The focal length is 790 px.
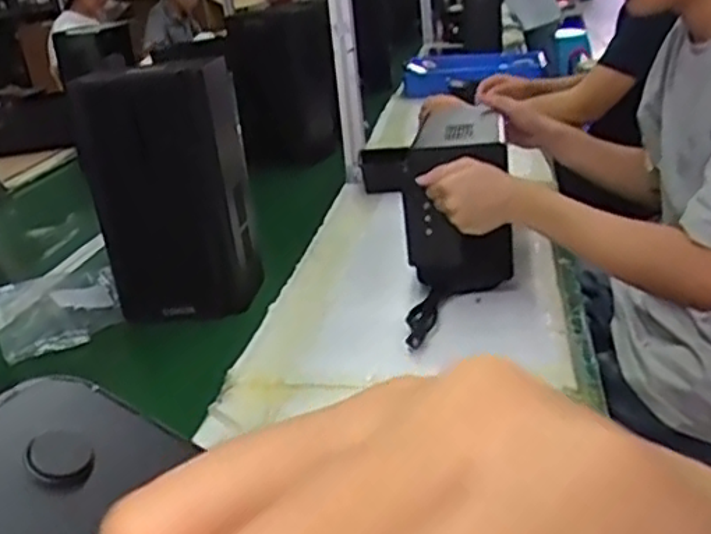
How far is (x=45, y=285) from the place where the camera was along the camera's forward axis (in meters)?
1.26

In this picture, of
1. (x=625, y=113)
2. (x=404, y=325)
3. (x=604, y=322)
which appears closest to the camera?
(x=404, y=325)

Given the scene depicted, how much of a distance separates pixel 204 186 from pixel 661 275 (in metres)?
0.60

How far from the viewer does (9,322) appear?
114.7 centimetres

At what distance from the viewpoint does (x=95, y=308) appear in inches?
47.21

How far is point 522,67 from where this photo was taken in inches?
94.28

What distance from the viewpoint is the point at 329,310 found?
41.79 inches

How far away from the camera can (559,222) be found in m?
0.97

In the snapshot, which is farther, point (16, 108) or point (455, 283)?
point (16, 108)

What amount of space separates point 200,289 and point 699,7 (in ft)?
2.63

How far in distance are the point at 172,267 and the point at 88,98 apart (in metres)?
0.25

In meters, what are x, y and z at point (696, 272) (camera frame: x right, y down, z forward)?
(0.402, 0.007, 0.936)

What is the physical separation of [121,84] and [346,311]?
16.22 inches

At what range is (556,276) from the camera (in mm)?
1150

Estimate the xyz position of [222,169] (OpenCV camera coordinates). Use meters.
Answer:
(-0.183, -0.134, 1.084)

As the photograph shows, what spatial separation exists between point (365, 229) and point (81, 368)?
0.62 m

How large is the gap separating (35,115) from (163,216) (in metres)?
1.40

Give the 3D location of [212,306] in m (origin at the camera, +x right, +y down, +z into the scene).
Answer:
(-0.204, 0.056, 1.131)

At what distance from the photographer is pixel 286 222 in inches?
70.44

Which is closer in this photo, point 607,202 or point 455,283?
point 455,283

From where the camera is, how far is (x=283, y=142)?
177.2 cm

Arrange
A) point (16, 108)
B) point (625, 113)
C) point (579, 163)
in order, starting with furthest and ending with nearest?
point (16, 108)
point (625, 113)
point (579, 163)

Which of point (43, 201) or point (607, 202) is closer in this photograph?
point (607, 202)
